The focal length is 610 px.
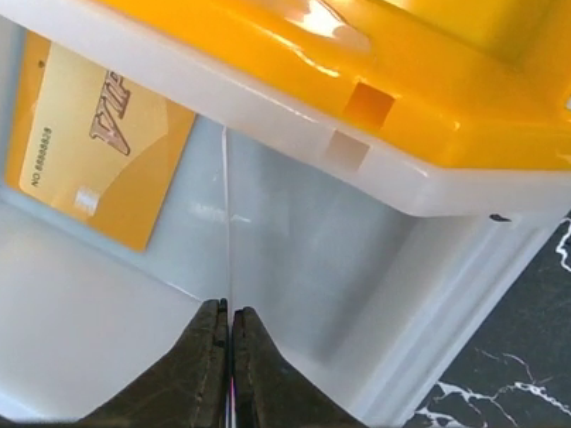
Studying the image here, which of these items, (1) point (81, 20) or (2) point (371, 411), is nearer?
(1) point (81, 20)

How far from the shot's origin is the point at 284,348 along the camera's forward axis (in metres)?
0.23

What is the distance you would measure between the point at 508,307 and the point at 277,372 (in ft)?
0.43

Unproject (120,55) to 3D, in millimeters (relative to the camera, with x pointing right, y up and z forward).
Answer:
(-31, 30, 114)

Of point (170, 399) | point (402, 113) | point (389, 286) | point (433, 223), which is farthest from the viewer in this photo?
point (389, 286)

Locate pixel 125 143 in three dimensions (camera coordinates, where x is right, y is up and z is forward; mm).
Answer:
(-54, 24, 205)

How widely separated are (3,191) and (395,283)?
5.80 inches

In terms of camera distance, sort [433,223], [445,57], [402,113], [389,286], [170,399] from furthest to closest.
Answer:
[389,286] > [433,223] > [445,57] > [402,113] > [170,399]

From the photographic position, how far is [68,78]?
20.1cm

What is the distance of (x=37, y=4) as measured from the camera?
0.11m

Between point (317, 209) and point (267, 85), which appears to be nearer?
point (267, 85)

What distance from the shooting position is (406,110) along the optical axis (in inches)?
4.17

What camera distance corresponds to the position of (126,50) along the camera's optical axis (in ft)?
0.37

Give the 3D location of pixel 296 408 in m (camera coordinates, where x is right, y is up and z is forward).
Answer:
(0.001, -0.026, 0.082)

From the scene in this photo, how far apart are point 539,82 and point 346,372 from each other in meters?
0.10

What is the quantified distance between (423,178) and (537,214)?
0.05m

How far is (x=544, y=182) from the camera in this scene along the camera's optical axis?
0.14 meters

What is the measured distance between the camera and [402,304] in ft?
0.56

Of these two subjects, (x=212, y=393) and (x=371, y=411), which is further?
(x=371, y=411)

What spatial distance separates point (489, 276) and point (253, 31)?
0.09 metres

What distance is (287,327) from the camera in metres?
0.22

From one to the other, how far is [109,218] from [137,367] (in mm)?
58

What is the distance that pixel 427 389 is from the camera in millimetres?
179
